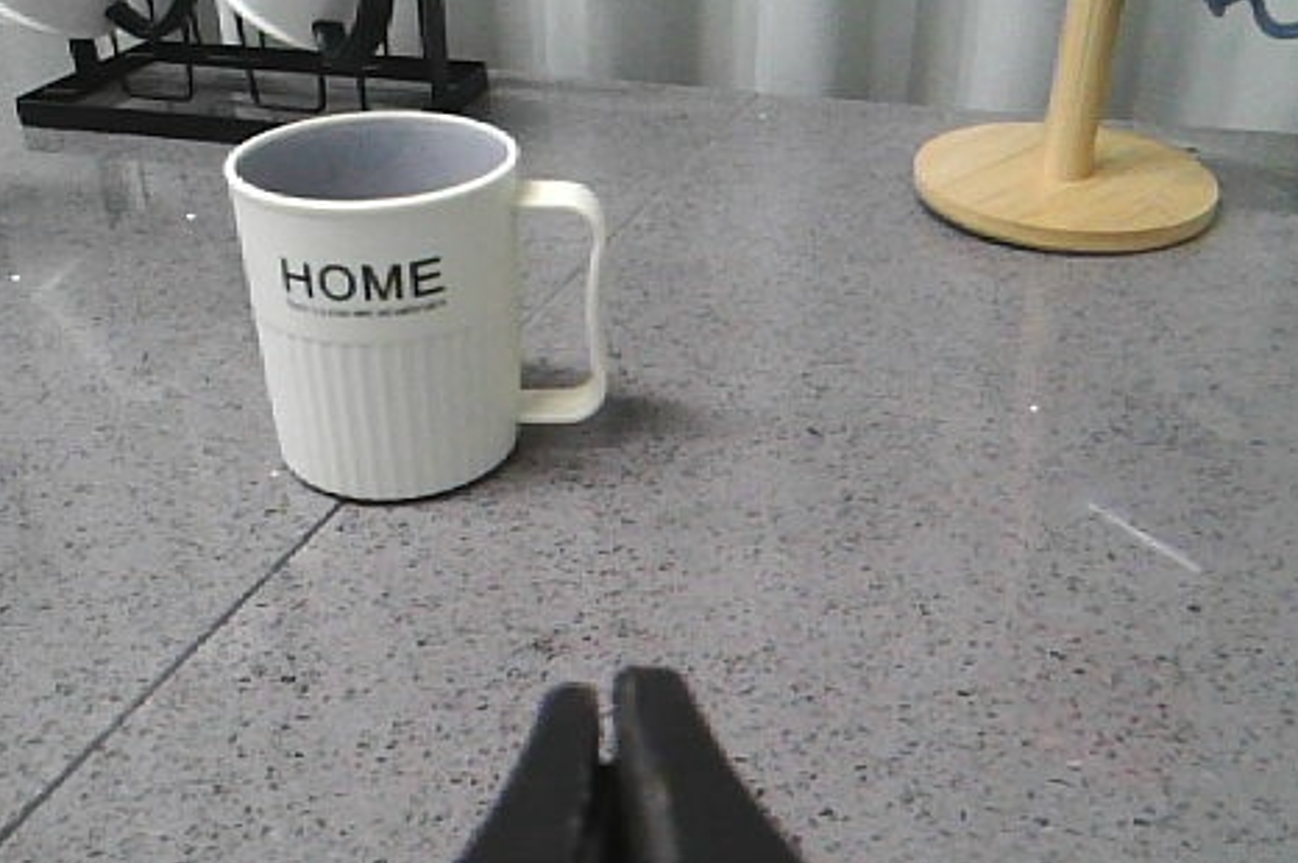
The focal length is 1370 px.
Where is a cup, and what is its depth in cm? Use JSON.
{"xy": [380, 215], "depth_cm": 35.7}
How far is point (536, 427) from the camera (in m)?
0.446
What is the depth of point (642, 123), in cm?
72.4
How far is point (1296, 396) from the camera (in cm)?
45.3
